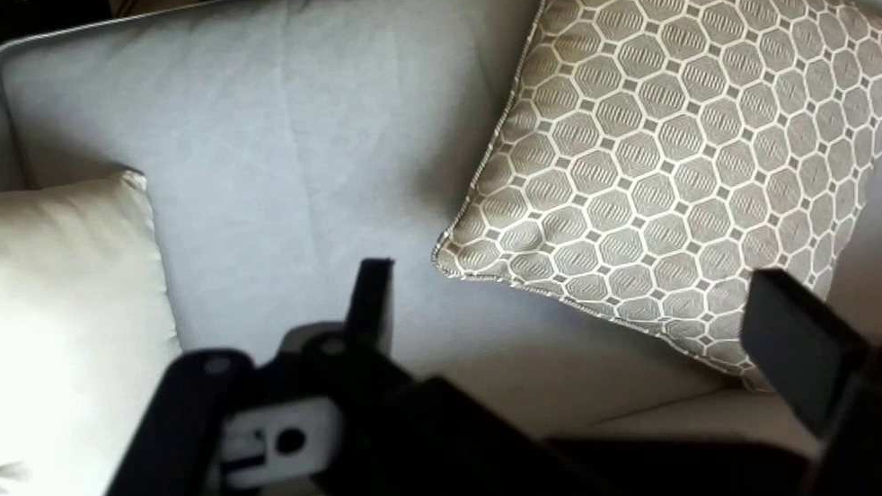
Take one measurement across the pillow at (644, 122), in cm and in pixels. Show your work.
Real size ≈ 42.3 cm
Edge pixels: (517, 72), (863, 208)
Size in the image = √((863 − 517)² + (208 − 72)²) = 372 px
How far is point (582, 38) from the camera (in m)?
0.684
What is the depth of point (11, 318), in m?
0.581
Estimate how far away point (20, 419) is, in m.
0.584
